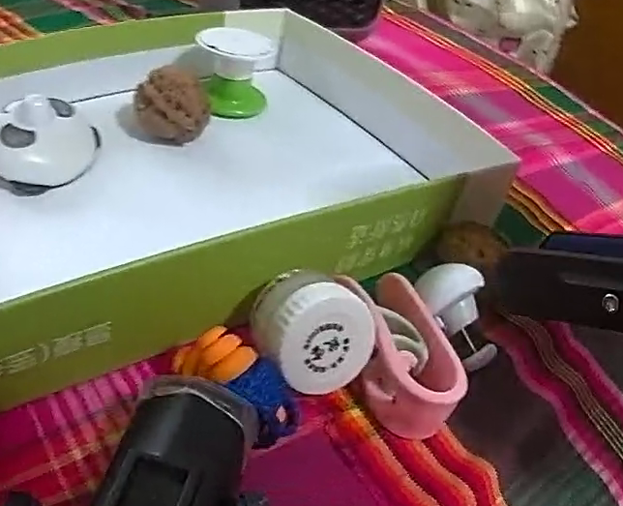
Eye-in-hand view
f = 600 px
<question>please estimate depth for the spot at (425, 469)
In inches, please. Round it.</question>
<answer>about 6 in</answer>
<question>Measure the straight-line distance from the spot at (396, 356) to the spot at (190, 384). In inches, please. Round it.</question>
<answer>about 2 in</answer>
<question>What's the distance from my viewpoint to the spot at (323, 133) (inches)? Round it.</question>
<answer>about 10 in</answer>
<question>6 in: is the spot at (167, 484) farther than that from the camera? (yes/no)</question>
<answer>no</answer>
<question>Who is nearer to the camera, the spot at (190, 384) or the spot at (349, 54)?</question>
<answer>the spot at (190, 384)</answer>
